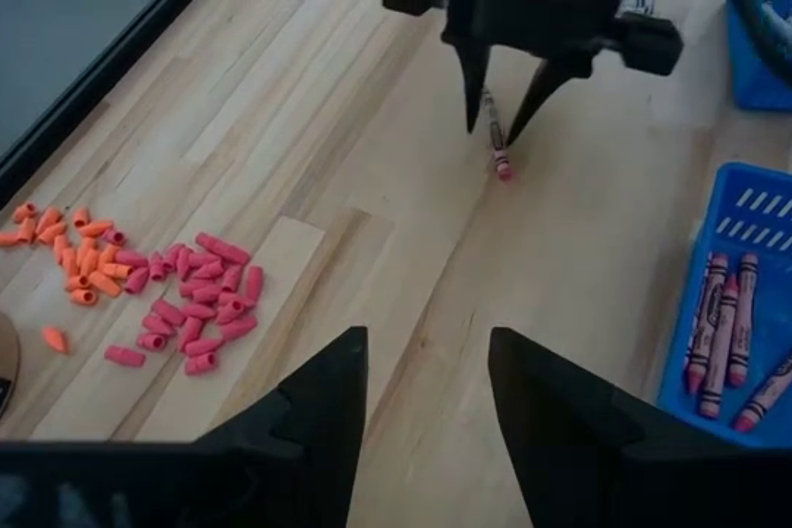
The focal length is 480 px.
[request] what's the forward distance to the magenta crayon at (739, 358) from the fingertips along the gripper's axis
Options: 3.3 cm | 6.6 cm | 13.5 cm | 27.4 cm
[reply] 13.5 cm
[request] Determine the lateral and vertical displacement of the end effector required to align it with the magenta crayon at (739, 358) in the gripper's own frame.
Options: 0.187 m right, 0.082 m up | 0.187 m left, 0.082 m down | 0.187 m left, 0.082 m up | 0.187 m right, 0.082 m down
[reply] 0.187 m right, 0.082 m down
